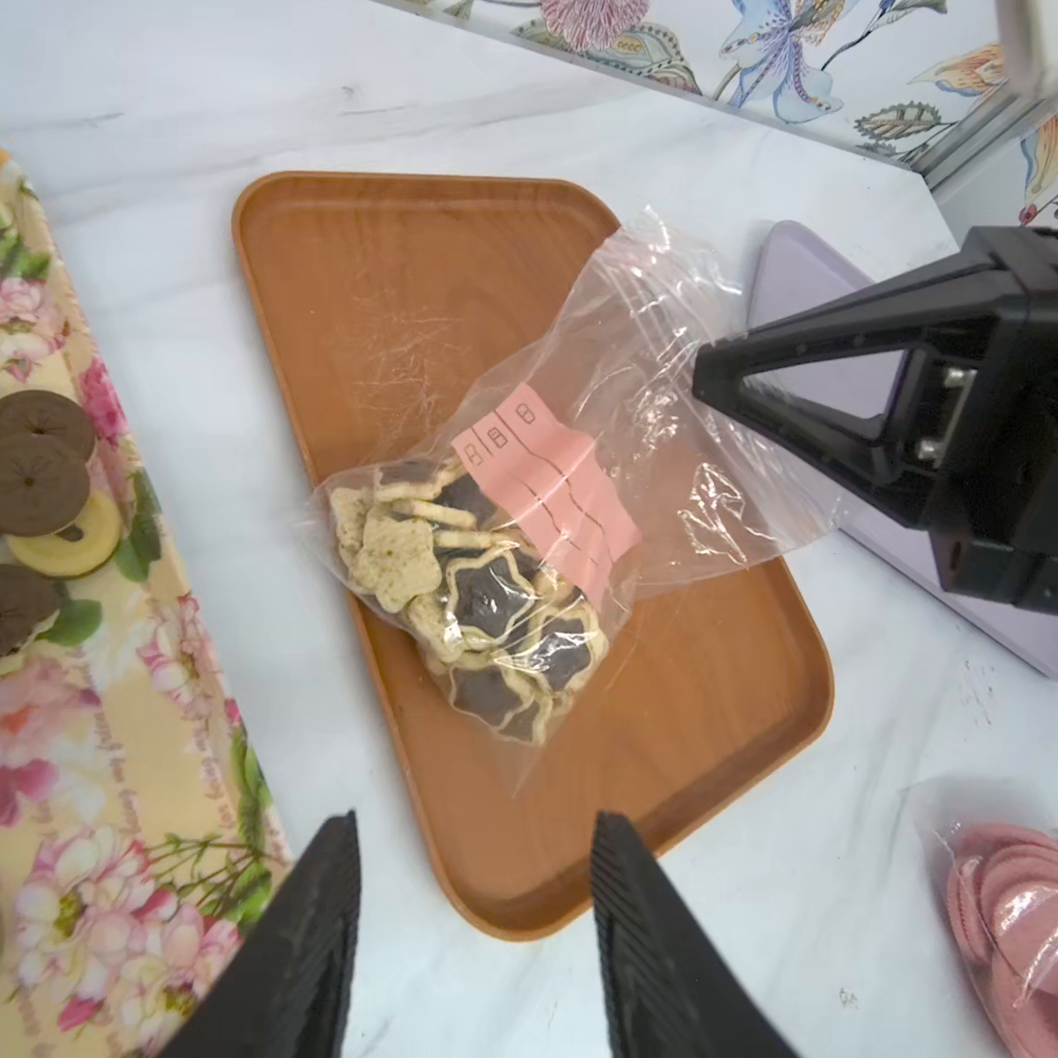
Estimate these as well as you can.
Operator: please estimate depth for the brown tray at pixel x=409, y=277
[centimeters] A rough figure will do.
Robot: 28cm
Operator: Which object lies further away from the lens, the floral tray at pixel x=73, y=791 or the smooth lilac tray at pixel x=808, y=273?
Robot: the smooth lilac tray
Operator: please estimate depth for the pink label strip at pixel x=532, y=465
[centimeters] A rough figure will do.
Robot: 19cm
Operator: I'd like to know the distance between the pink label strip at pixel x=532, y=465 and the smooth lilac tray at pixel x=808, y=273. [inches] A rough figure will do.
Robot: 14in
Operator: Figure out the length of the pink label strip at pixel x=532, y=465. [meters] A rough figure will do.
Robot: 0.06m
